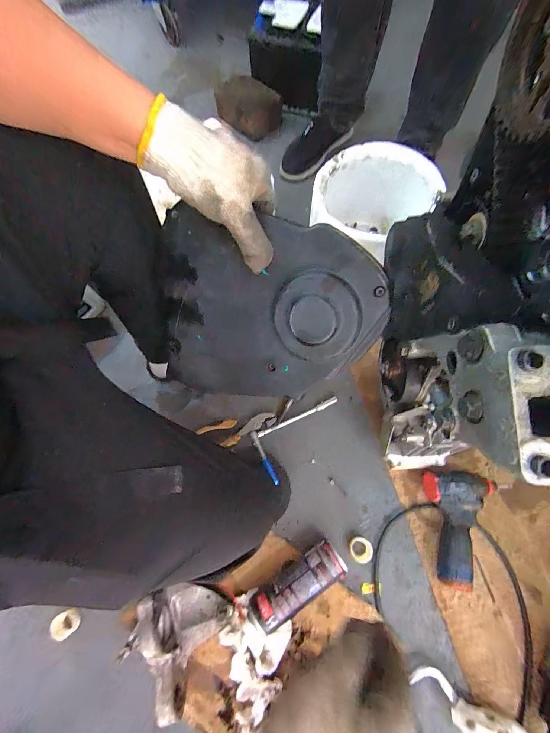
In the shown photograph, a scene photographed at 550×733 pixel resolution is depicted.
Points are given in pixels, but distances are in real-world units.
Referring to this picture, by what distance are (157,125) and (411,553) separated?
2.424 ft

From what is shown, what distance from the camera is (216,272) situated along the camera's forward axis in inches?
13.51

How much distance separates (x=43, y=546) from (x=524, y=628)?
773 mm

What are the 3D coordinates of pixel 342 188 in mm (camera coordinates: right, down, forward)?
(155, -413, 705)

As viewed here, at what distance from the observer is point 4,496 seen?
294 millimetres

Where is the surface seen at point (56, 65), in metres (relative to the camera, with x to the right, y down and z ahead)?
(-0.170, -0.235, 0.238)

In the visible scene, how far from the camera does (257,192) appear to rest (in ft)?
0.981

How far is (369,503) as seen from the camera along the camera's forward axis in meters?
0.593

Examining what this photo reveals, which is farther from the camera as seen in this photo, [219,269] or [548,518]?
[548,518]

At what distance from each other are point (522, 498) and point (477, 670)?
1.020 feet

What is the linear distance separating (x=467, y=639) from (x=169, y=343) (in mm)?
720

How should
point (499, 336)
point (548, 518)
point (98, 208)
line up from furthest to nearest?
point (548, 518), point (98, 208), point (499, 336)

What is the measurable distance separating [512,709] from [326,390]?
0.614m

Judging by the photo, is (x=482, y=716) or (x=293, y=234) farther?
(x=482, y=716)

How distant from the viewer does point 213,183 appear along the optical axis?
0.275 m

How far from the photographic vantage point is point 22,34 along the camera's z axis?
0.228 metres

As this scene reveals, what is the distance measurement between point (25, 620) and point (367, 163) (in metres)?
1.163

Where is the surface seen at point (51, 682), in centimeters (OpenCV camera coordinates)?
(-39.8, 56.4, 50.4)

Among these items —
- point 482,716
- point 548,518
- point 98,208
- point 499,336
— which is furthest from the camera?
point 548,518

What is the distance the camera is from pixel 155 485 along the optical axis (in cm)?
34.8

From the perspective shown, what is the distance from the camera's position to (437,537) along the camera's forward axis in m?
0.575

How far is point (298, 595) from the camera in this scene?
49.3 cm

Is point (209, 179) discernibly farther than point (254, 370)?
No
